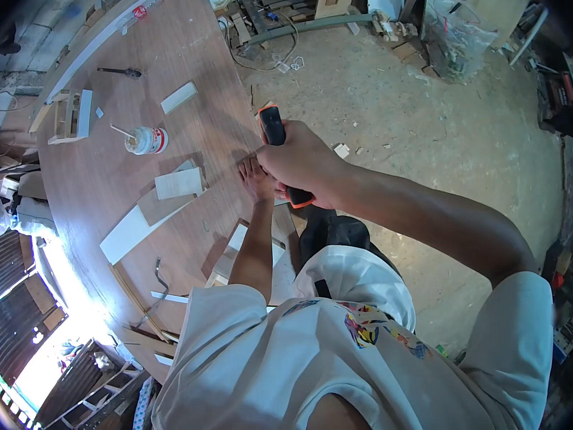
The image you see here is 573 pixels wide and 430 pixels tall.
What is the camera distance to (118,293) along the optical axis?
2.504 ft

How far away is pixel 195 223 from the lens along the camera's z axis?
2.138 ft

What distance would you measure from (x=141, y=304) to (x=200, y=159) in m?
0.694

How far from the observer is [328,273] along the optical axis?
453 millimetres

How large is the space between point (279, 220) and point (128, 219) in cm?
53.4

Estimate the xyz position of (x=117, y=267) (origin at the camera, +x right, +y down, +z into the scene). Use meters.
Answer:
(-0.726, 0.219, 0.719)

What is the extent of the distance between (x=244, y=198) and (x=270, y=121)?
413mm

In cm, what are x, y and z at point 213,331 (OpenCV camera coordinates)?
(-8.5, 13.6, 22.1)

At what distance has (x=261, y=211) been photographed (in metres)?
0.523

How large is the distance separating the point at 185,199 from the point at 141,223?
207 millimetres

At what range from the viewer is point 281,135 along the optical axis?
228 millimetres

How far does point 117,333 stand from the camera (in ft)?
2.833

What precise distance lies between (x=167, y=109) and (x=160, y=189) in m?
0.247

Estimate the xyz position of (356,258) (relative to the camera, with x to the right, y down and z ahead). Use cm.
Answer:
(16.1, 10.0, 48.3)

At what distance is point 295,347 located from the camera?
21.6 cm

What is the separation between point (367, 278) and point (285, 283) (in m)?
0.284

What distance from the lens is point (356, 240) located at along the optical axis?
52.9cm

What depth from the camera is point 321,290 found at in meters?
0.421
